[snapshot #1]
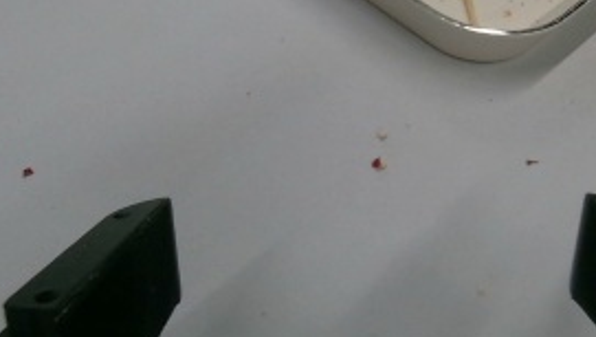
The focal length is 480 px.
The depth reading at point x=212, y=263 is 13 cm.
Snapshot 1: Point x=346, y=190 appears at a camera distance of 14 cm.
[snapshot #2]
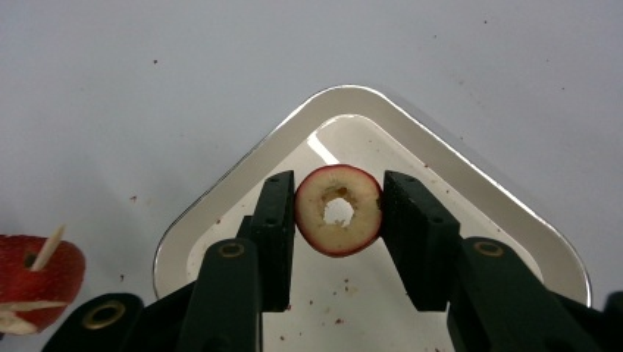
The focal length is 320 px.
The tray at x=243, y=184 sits 17 cm from the camera.
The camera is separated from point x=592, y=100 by 16 cm.
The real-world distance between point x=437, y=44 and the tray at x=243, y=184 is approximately 14 cm.
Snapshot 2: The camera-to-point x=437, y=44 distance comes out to 18 cm.
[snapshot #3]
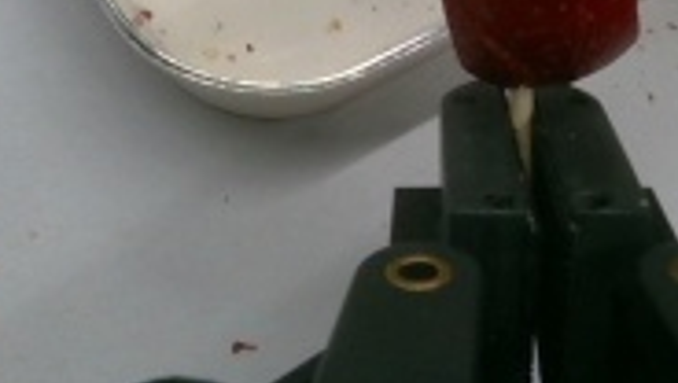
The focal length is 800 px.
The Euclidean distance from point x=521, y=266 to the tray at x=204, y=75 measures 7 cm.
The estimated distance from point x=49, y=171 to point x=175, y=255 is 3 cm.
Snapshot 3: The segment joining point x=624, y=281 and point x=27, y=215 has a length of 10 cm.
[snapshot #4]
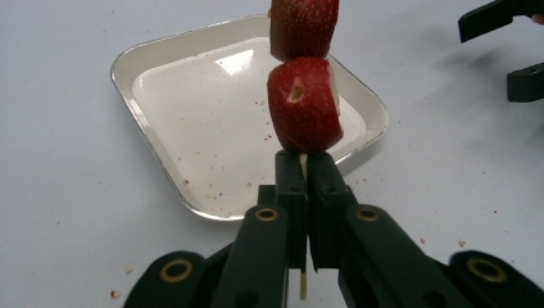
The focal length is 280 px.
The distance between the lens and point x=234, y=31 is 23 cm.
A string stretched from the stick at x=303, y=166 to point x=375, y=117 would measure 13 cm.
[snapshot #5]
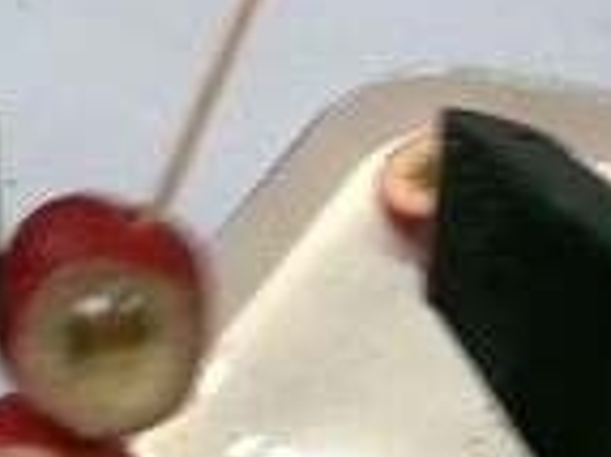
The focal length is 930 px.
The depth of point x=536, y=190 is 8 cm.
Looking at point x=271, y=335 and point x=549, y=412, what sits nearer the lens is point x=549, y=412.
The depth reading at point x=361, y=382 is 22 cm.
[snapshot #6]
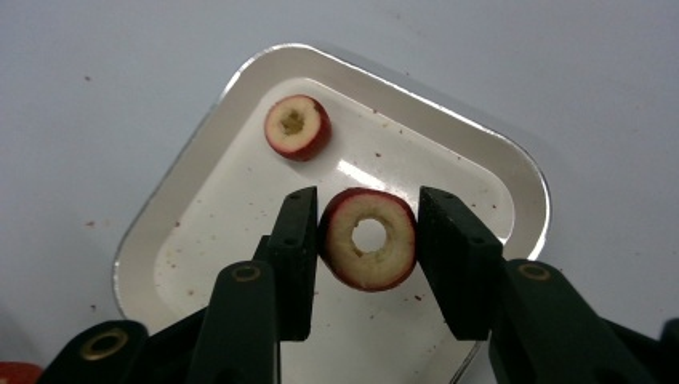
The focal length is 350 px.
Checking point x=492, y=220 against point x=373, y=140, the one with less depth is point x=492, y=220.
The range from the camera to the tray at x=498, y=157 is 13 cm.
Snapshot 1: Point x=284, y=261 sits 13 cm from the camera.
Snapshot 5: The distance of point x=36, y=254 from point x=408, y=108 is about 18 cm.
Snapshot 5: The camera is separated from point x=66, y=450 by 12 cm.
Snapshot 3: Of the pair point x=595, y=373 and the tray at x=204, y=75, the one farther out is the tray at x=204, y=75.
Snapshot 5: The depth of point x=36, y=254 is 10 cm.
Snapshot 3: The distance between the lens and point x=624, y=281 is 7 cm.
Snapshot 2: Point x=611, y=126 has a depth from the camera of 15 cm.
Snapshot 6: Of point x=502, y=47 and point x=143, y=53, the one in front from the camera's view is point x=502, y=47.
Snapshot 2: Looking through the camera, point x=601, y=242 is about 14 cm away.
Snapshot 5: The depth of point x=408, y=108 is 26 cm.
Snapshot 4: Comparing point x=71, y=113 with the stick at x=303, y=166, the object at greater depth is point x=71, y=113.
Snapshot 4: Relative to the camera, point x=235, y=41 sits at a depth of 24 cm.
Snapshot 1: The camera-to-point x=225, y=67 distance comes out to 17 cm.
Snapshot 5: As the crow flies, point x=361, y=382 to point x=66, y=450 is 11 cm.
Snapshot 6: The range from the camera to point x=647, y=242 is 12 cm.
